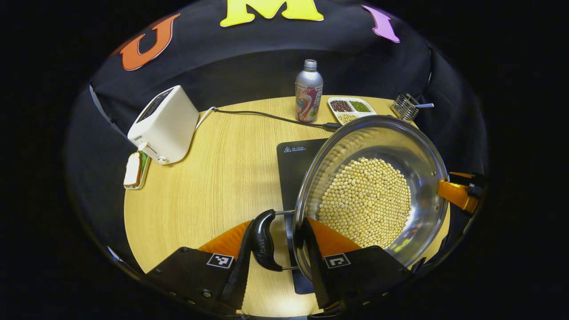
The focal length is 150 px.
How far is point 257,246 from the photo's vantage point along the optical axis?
0.355 feet

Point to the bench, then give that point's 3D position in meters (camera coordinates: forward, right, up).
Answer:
(213, 186), at (0.276, -0.150, -0.060)

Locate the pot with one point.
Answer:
(371, 195)

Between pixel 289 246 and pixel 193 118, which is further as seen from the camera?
pixel 193 118

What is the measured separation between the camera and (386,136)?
0.160 metres

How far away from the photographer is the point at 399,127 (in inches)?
5.57

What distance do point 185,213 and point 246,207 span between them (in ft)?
0.504

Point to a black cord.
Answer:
(281, 118)

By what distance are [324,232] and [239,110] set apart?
1.368 ft

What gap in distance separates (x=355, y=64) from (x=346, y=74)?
70 millimetres

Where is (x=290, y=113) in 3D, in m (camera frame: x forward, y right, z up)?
(0.372, 0.020, 0.155)

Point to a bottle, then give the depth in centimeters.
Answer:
(309, 91), 25.0 centimeters

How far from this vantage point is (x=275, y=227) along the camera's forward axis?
0.733 ft

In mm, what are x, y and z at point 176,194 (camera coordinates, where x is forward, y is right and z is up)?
(268, -262, -87)

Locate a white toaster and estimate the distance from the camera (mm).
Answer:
[163, 125], 221 mm

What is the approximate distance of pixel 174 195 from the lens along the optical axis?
0.266 metres

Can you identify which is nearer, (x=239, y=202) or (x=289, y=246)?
(x=289, y=246)

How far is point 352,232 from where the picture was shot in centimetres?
15.3

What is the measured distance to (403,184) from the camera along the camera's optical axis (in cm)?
17.7

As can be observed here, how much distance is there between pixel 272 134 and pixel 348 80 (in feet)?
1.381

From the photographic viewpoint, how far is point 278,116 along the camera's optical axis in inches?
14.45

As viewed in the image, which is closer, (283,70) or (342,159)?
(342,159)

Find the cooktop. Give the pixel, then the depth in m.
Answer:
(297, 164), 0.240 m
